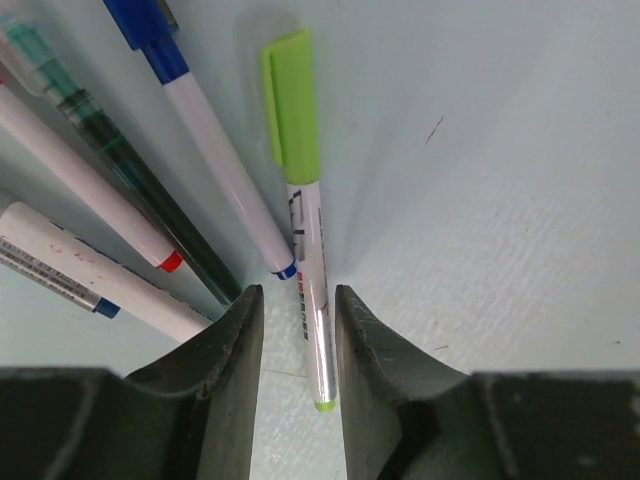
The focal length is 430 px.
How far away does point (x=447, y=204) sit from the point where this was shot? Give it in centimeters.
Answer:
14.8 centimeters.
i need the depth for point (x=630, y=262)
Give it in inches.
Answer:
6.5 inches.
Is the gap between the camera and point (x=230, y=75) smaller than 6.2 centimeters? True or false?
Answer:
False.
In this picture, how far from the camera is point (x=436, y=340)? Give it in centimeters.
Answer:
17.6 centimeters.
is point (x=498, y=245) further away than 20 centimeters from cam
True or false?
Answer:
False.
